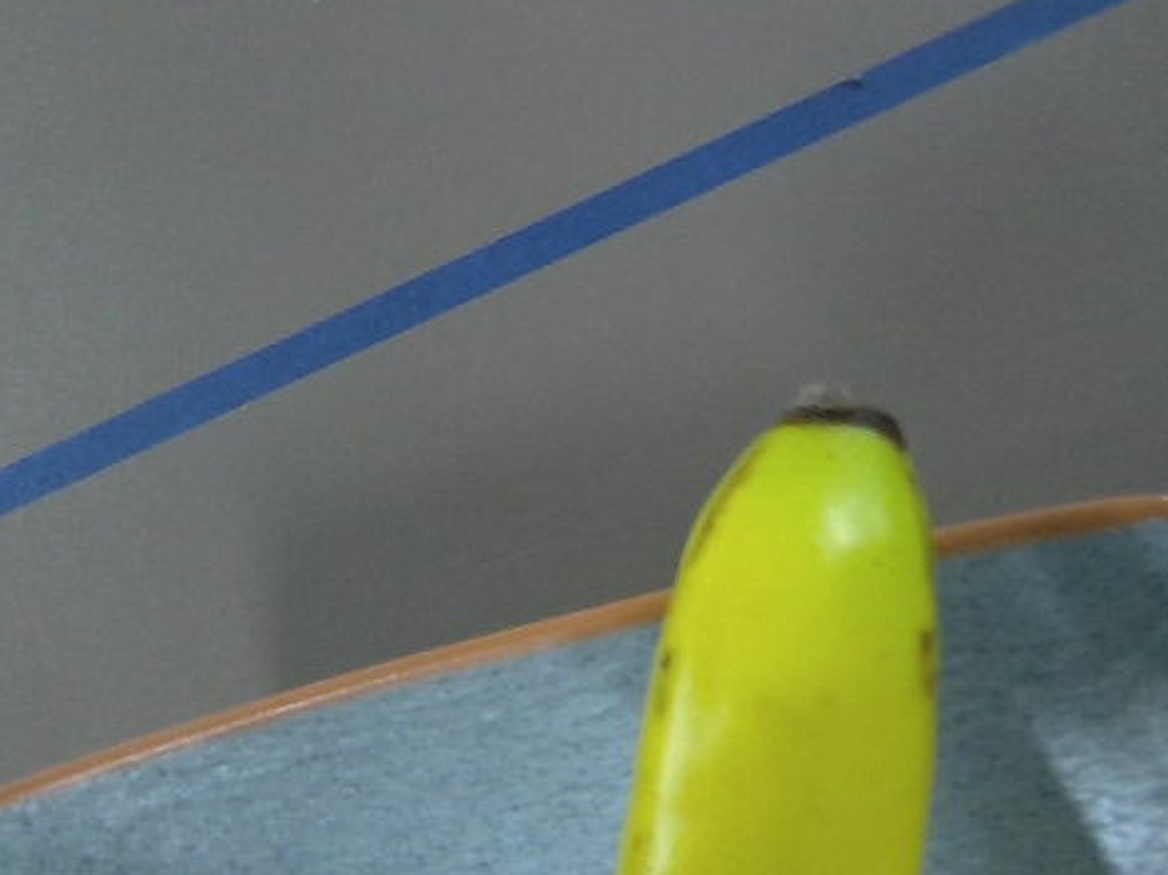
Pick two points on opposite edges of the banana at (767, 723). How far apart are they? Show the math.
Actual size: about 3.3 cm
Edges: (646, 710), (932, 742)
Size in pixels = sqrt((932 - 646)^2 + (742 - 710)^2) = 288 px
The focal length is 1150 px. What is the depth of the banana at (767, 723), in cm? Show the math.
Depth = focal length * actual size / size in pixels = 1150 * 3.3 / 288 = 13.2 cm
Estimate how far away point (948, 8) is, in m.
0.247
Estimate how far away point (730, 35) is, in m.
0.252
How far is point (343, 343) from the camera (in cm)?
25.3
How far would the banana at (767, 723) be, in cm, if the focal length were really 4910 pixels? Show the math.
Depth = focal length * actual size / size in pixels = 4910 * 3.3 / 288 = 56.3 cm
